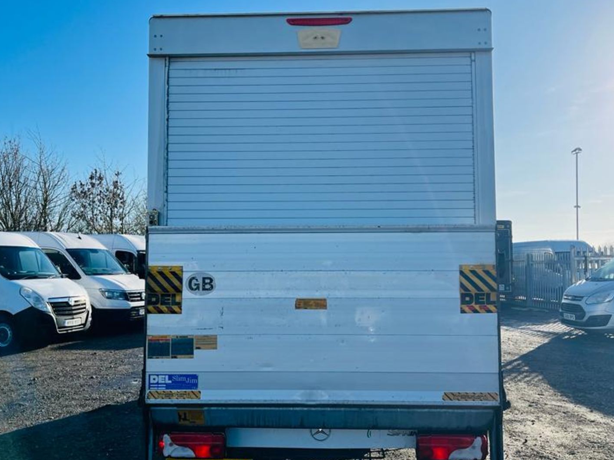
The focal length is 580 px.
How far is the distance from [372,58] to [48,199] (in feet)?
81.8

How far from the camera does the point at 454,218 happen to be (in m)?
3.98

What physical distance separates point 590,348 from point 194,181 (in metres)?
10.8

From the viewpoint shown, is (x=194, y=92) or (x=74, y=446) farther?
(x=74, y=446)

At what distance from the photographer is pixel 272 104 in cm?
410

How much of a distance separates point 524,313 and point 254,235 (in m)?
17.3

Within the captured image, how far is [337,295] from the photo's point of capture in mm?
3724

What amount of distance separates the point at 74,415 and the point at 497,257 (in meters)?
5.42

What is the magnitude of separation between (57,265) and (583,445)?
41.7 feet

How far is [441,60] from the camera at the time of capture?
407cm

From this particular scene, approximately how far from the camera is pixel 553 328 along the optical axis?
50.1ft

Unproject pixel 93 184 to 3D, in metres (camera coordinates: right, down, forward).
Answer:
(-10.33, -2.22, 28.01)

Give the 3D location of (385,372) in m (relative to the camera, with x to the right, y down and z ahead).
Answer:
(0.50, 0.91, 3.70)

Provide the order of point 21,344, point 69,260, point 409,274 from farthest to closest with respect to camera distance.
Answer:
point 69,260 → point 21,344 → point 409,274

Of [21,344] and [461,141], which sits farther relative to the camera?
[21,344]

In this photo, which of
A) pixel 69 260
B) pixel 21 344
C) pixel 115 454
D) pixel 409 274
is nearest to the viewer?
pixel 409 274

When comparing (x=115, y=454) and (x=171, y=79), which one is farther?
(x=115, y=454)

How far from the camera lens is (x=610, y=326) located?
41.6 feet

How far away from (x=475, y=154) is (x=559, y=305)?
16.0 metres

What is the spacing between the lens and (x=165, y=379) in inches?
146

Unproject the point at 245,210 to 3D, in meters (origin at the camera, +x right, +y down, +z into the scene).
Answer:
(-0.43, -0.14, 4.03)

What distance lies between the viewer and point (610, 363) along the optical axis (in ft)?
33.8

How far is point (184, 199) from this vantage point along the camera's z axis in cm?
404
